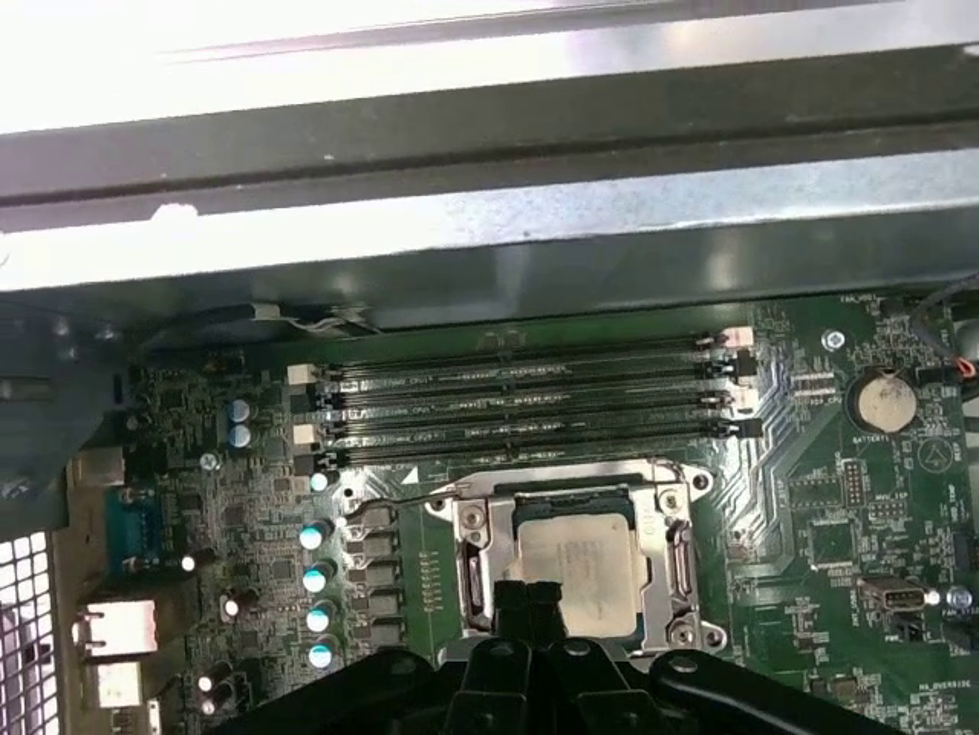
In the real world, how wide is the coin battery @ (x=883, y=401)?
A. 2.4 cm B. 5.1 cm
A. 2.4 cm
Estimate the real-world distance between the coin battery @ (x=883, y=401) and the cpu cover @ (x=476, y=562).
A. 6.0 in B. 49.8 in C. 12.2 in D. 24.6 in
A. 6.0 in
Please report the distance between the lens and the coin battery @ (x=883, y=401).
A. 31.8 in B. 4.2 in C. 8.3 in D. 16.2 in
C. 8.3 in
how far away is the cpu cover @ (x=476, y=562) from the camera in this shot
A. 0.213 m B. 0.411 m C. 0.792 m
A. 0.213 m
